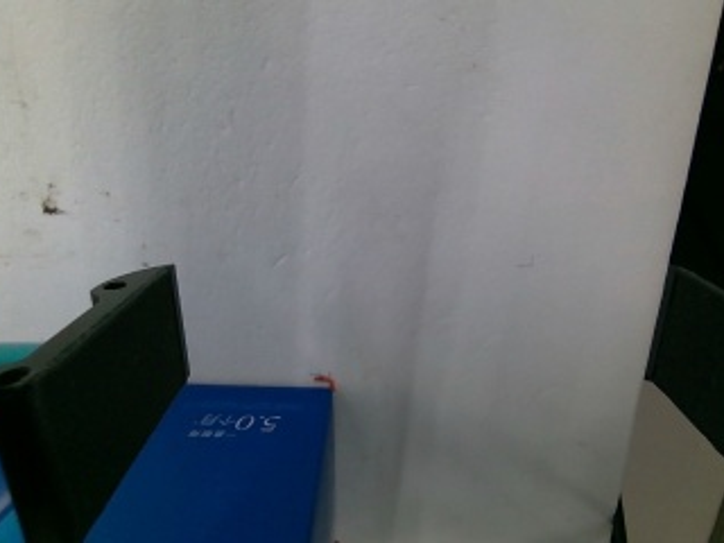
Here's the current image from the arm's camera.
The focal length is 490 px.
Looking through the camera, the blue box at (222,464) is about 17.5 cm away.
The camera is separated from the spot at pixel (403,460) by 23.7 cm.
As for the spot at pixel (460,308) and the spot at pixel (270,483), the farther away is the spot at pixel (460,308).
